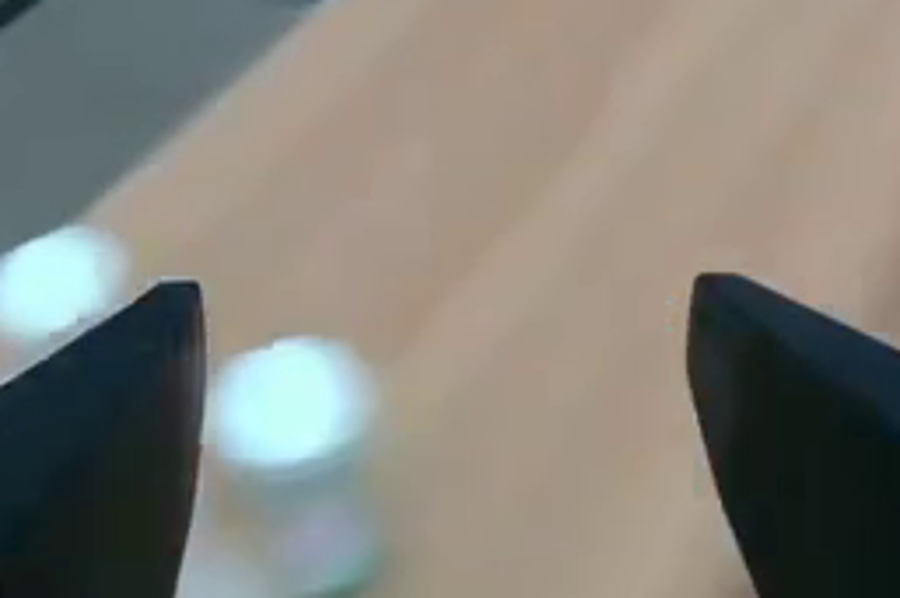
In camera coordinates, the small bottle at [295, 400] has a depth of 20.6 cm.
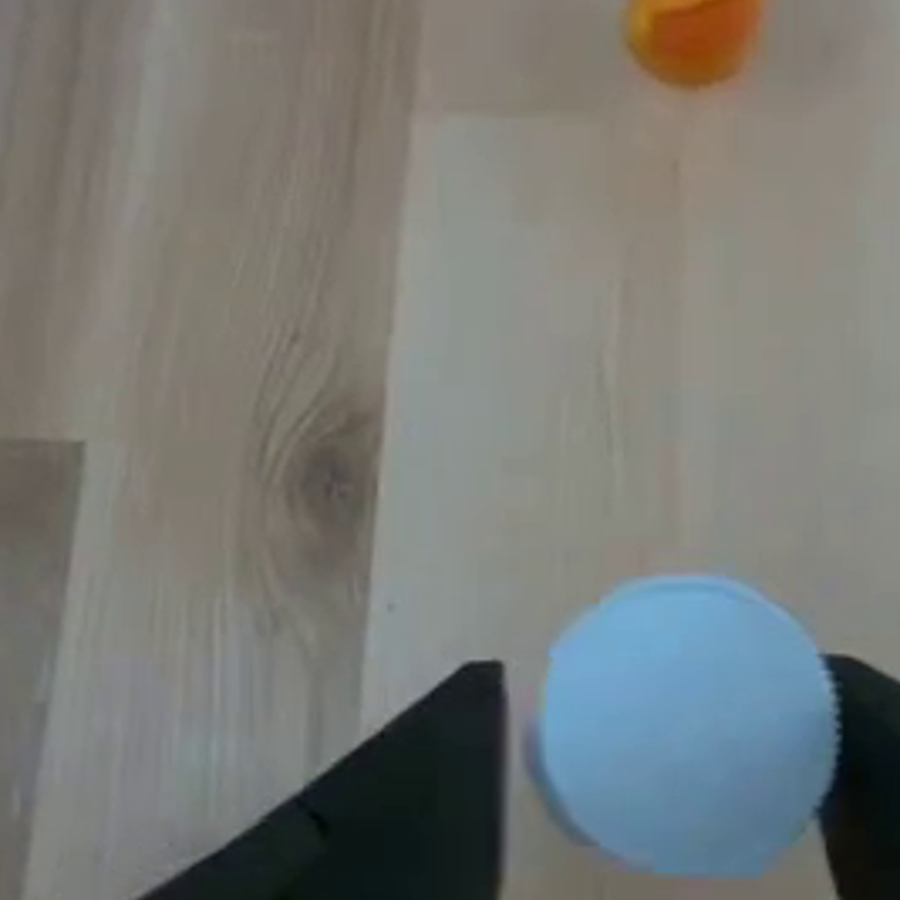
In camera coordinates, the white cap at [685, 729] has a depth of 9.4 cm.
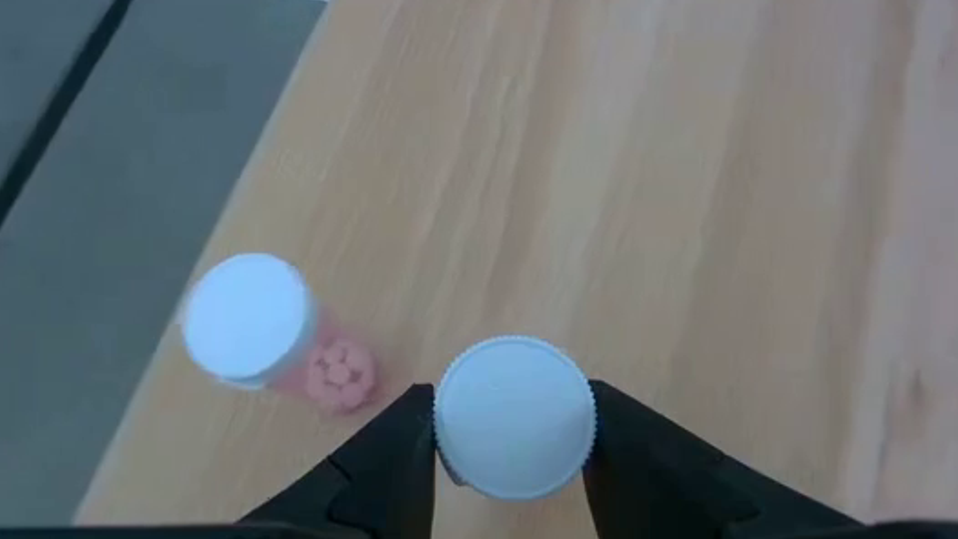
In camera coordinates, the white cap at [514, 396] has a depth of 9.3 cm.
